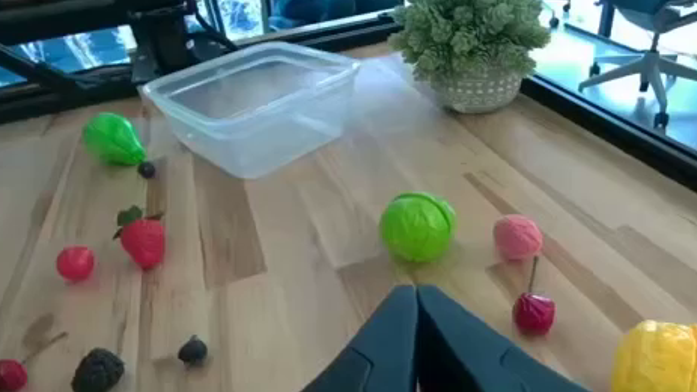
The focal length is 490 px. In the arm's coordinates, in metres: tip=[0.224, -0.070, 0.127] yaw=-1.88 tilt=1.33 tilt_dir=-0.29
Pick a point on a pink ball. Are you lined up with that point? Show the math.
Pink ball: pixel (517, 235)
Going straight down, the gripper lands: below the picture
Gap right in the picture: about 0.072 m
Gap up in the picture: about 0.177 m
Picture right, in the arm's axes = (cos(yaw), sin(yaw)) = (cos(-1.88), sin(-1.88)) = (-0.304, -0.953)
Picture up, in the arm's axes = (-sin(yaw), cos(yaw)) = (0.953, -0.304)
Move = gap right * picture right + gap up * picture up = 0.072 * (-0.304, -0.953) + 0.177 * (0.953, -0.304) = (0.147, -0.122) m
Target = tip + move = (0.224, -0.070) + (0.147, -0.122) = (0.371, -0.192) m
Length of the move = sqrt(0.147^2 + (-0.122)^2) = 0.191 m
Lined up (within 0.02 m)? 0.191 >= 0.02, so no
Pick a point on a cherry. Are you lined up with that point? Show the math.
Cherry: pixel (535, 312)
Going straight down, the gripper lands: below the picture
Gap right in the picture: about 0.068 m
Gap up in the picture: about 0.116 m
Picture right, in the arm's axes = (cos(yaw), sin(yaw)) = (cos(-1.88), sin(-1.88)) = (-0.304, -0.953)
Picture up, in the arm's axes = (-sin(yaw), cos(yaw)) = (0.953, -0.304)
Move = gap right * picture right + gap up * picture up = 0.068 * (-0.304, -0.953) + 0.116 * (0.953, -0.304) = (0.090, -0.100) m
Target = tip + move = (0.224, -0.070) + (0.090, -0.100) = (0.314, -0.170) m
Length of the move = sqrt(0.090^2 + (-0.100)^2) = 0.135 m
Lined up (within 0.02 m)? 0.135 >= 0.02, so no
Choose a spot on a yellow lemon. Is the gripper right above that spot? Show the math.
Yellow lemon: pixel (673, 362)
Going straight down, the gripper lands: below the picture
Gap right in the picture: about 0.108 m
Gap up in the picture: about 0.057 m
Picture right, in the arm's axes = (cos(yaw), sin(yaw)) = (cos(-1.88), sin(-1.88)) = (-0.304, -0.953)
Picture up, in the arm's axes = (-sin(yaw), cos(yaw)) = (0.953, -0.304)
Move = gap right * picture right + gap up * picture up = 0.108 * (-0.304, -0.953) + 0.057 * (0.953, -0.304) = (0.021, -0.120) m
Target = tip + move = (0.224, -0.070) + (0.021, -0.120) = (0.245, -0.190) m
Length of the move = sqrt(0.021^2 + (-0.120)^2) = 0.122 m
Lined up (within 0.02 m)? 0.122 >= 0.02, so no
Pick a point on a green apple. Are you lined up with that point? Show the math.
Green apple: pixel (417, 228)
Going straight down, the gripper lands: below the picture
Gap right in the picture: about 0.009 m
Gap up in the picture: about 0.179 m
Picture right, in the arm's axes = (cos(yaw), sin(yaw)) = (cos(-1.88), sin(-1.88)) = (-0.304, -0.953)
Picture up, in the arm's axes = (-sin(yaw), cos(yaw)) = (0.953, -0.304)
Move = gap right * picture right + gap up * picture up = 0.009 * (-0.304, -0.953) + 0.179 * (0.953, -0.304) = (0.168, -0.063) m
Target = tip + move = (0.224, -0.070) + (0.168, -0.063) = (0.392, -0.133) m
Length of the move = sqrt(0.168^2 + (-0.063)^2) = 0.179 m
Lined up (within 0.02 m)? 0.179 >= 0.02, so no
